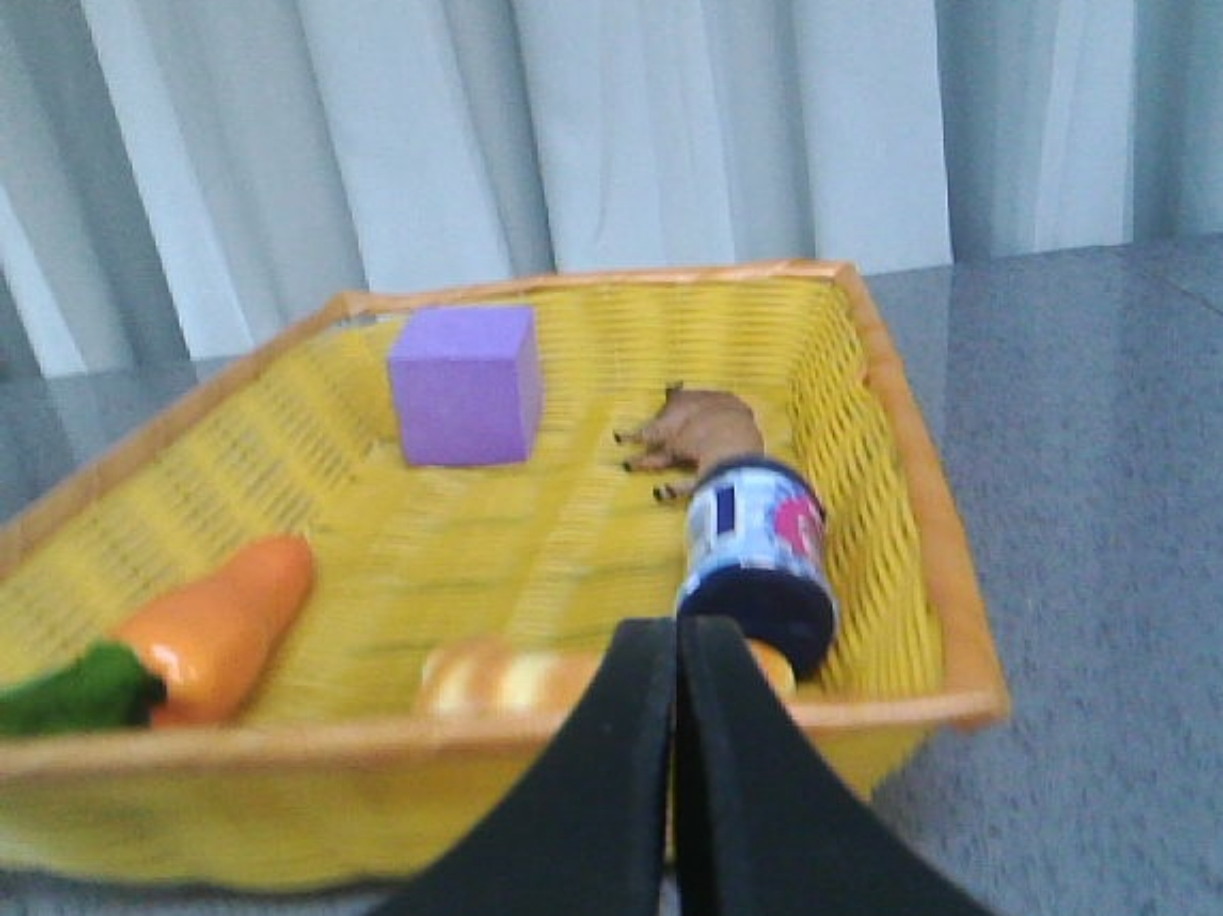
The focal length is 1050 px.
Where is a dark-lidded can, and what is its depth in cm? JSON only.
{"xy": [756, 517], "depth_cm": 32.6}
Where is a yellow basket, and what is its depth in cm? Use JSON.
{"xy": [334, 784], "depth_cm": 22.5}
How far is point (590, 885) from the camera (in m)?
0.065
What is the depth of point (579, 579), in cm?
40.0
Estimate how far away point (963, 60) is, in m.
0.694
